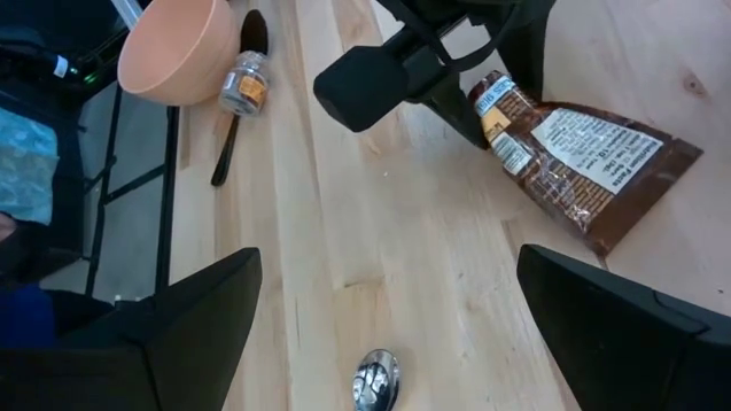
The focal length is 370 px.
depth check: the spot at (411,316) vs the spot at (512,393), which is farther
the spot at (411,316)

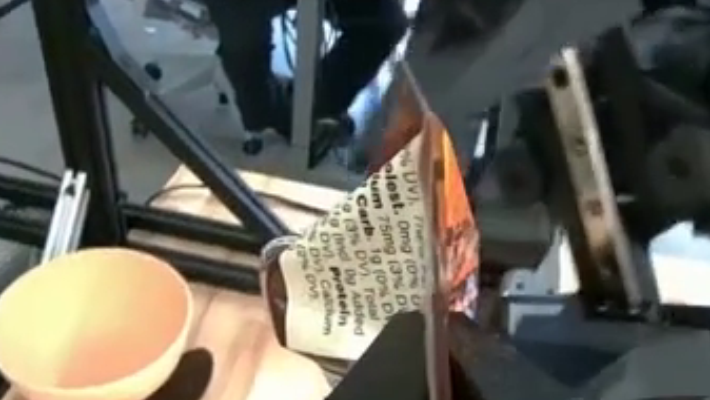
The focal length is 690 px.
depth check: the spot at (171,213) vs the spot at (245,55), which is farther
the spot at (245,55)

